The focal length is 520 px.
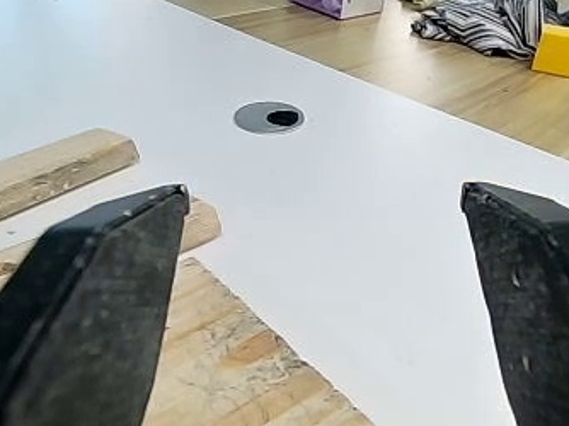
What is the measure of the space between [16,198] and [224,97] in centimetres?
21.0

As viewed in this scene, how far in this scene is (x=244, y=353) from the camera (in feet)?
0.683

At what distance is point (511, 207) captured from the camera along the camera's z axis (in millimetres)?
80

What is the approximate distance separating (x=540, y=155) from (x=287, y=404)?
0.315m

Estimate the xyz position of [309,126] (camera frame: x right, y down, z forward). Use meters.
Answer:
(0.021, -0.074, 0.436)

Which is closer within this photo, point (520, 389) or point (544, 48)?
point (520, 389)

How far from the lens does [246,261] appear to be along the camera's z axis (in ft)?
0.968

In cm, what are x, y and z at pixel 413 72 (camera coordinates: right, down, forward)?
(14.6, -16.0, 57.0)

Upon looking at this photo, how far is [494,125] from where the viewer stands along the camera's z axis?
1.534ft

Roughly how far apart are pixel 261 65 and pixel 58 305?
51.4 centimetres

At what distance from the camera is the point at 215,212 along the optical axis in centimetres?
32.1

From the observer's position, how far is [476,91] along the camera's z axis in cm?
53.3

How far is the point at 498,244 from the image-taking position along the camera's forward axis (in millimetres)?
84

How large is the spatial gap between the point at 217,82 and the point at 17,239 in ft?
0.858

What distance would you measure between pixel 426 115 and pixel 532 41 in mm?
266

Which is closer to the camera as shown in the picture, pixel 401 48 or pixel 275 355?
pixel 275 355

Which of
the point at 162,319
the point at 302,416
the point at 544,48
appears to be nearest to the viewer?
the point at 162,319

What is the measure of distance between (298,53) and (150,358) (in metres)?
0.568

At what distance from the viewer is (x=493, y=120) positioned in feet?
1.567

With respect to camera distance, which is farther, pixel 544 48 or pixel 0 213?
pixel 544 48

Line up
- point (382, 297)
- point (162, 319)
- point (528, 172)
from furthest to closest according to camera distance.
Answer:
1. point (528, 172)
2. point (382, 297)
3. point (162, 319)

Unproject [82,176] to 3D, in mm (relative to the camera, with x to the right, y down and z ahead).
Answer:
(-133, -25, 351)

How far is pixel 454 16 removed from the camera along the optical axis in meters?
0.658
